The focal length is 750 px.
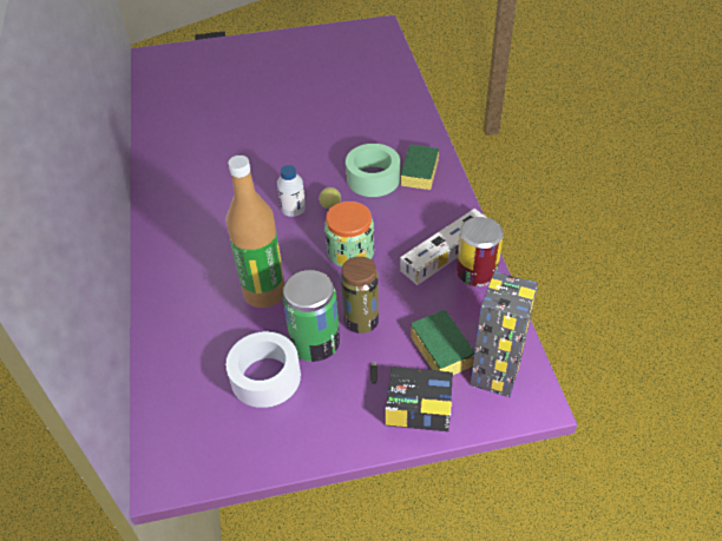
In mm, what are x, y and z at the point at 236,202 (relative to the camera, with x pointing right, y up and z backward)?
(-193, 106, -1174)

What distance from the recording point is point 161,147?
163.4 centimetres

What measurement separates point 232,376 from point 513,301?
0.449m

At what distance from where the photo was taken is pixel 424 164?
152.1cm

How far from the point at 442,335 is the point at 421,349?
0.044 meters

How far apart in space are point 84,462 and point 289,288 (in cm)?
38.7

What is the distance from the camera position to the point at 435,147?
61.19 inches

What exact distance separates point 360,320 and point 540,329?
1310mm

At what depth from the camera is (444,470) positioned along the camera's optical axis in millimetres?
2107

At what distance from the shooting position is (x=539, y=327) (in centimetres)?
242.6

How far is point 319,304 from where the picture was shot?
114.6 cm

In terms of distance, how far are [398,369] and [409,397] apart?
54 millimetres

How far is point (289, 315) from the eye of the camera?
1173 mm

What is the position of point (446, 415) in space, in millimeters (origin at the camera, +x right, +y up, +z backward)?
(127, -216, -1119)

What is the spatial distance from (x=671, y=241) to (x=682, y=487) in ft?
3.138

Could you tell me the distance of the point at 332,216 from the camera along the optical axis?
134.2 centimetres

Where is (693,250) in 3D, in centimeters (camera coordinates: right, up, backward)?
(117.0, 7.1, -262.5)

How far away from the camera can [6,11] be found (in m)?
0.918
